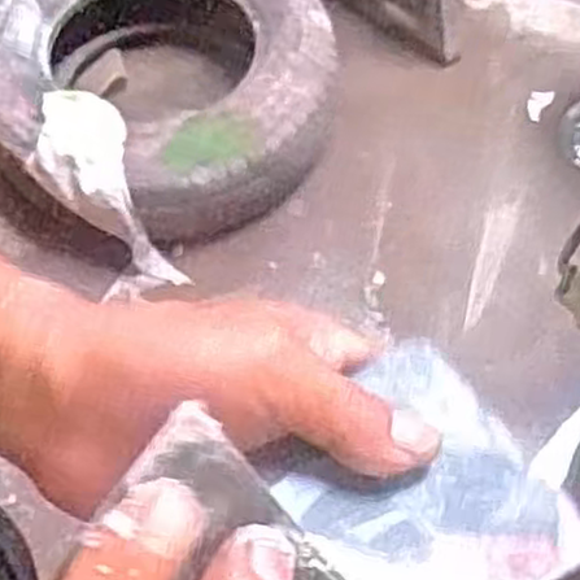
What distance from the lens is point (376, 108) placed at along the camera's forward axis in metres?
2.095

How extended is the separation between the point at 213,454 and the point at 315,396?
0.077 m

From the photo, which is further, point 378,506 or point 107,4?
point 107,4

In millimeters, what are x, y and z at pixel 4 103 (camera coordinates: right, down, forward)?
(-458, -300, 1621)

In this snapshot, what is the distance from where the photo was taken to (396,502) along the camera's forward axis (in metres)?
0.296

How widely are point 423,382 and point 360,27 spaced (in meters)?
1.839

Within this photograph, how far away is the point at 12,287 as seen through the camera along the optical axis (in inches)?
12.49

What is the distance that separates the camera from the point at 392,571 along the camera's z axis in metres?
0.285

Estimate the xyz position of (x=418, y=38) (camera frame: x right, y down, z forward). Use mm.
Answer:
(263, -514, 2000)

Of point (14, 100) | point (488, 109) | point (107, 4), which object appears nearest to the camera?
point (14, 100)

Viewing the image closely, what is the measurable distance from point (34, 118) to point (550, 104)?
0.996 metres

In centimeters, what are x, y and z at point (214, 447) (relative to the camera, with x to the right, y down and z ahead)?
(-1.6, 3.4, 21.2)

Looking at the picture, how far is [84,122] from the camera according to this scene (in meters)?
1.612

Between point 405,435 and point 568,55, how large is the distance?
1.816m

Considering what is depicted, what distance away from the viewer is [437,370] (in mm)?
311

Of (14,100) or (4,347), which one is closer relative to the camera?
(4,347)

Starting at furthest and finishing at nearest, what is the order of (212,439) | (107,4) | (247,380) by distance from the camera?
1. (107,4)
2. (247,380)
3. (212,439)

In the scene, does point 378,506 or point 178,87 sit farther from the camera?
point 178,87

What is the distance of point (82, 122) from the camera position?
161.5 centimetres

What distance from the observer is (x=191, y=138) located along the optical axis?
1.577m

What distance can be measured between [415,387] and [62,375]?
10.8 cm

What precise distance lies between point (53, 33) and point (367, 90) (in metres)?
0.654

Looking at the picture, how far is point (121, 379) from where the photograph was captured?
282mm
